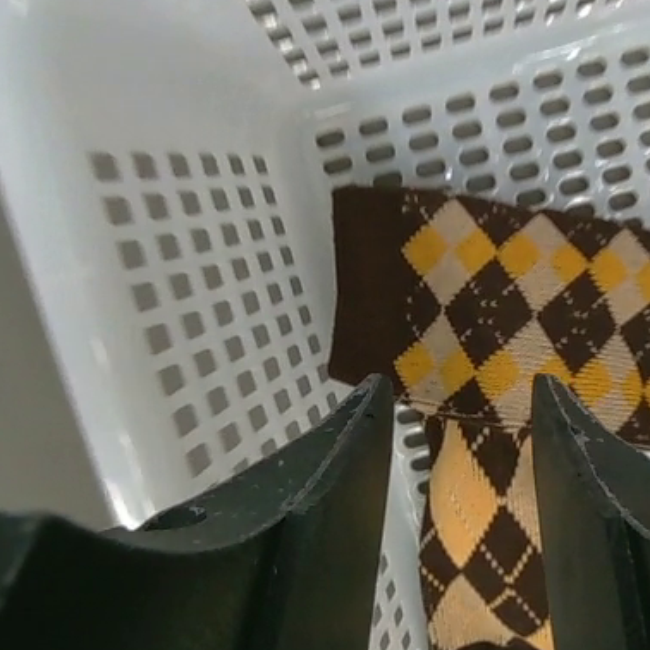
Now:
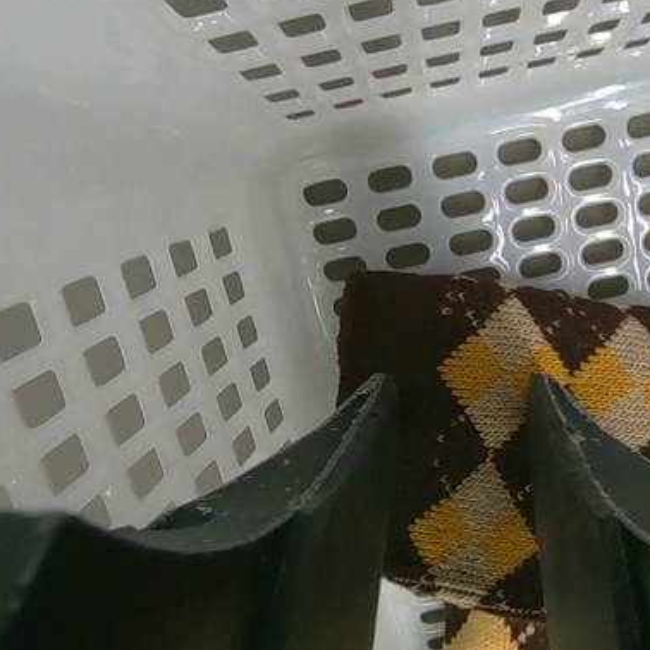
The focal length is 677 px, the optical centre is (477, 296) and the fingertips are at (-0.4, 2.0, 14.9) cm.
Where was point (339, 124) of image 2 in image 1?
[336, 87]
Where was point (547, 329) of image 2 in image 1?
[479, 219]
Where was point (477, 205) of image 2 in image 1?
[433, 142]
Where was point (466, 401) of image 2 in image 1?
[423, 271]
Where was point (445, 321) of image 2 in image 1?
[405, 216]
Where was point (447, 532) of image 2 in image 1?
[418, 365]
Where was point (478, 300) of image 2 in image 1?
[428, 200]
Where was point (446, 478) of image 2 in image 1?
[416, 328]
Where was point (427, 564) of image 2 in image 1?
[406, 386]
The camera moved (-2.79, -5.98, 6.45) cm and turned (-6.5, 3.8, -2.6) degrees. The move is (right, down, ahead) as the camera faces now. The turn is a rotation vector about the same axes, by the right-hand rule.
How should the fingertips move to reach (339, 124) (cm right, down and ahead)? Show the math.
Match in image 1: (336, 87)
Lens distortion: small
Without the rotation = (336, 87) rotated by (6.5, -3.8, 2.6) degrees = (293, -13)
Parallax in y = -13 - 124 = -137 px
Pixels from centre = -13 - 296 = -309 px
Depth = (focal length × move down - pixels from centre × move ahead) / parallax = (677 × (-5.98) - (-309) × 6.45) / (-137) = (-4048.46 - (-1993.05)) / (-137) = -2055.41 / (-137) = 15.0 cm
Right of the camera = (x - centre x) × depth / focal length = (339 - 477) × 15.0 / 677 = -3.1 cm
Down from the camera = (y - centre y) × depth / focal length = (124 - 296) × 15.0 / 677 = -3.8 cm
Offset = (right, down, depth) - fingertips = (-3.1, -3.8, 15.0) - (-0.4, 2.0, 14.9) = (-2.7, -5.8, 0.1) cm
Between the fingers? no
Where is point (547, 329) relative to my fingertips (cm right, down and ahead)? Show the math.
Match in image 1: (479, 219)
Lens distortion: small
Without the rotation = (479, 219) rotated by (6.5, -3.8, 2.6) degrees = (439, 139)
Parallax in y = 139 - 329 = -190 px
Pixels from centre = 139 - 296 = -157 px
Depth = (focal length × move down - pixels from centre × move ahead) / parallax = (677 × (-5.98) - (-157) × 6.45) / (-190) = (-4048.46 - (-1012.65)) / (-190) = -3035.81 / (-190) = 16.0 cm
Right of the camera = (x - centre x) × depth / focal length = (547 - 477) × 16.0 / 677 = 1.7 cm
Down from the camera = (y - centre y) × depth / focal length = (329 - 296) × 16.0 / 677 = 0.8 cm
Offset = (right, down, depth) - fingertips = (1.7, 0.8, 16.0) - (-0.4, 2.0, 14.9) = (2.1, -1.2, 1.1) cm
Between the fingers? no
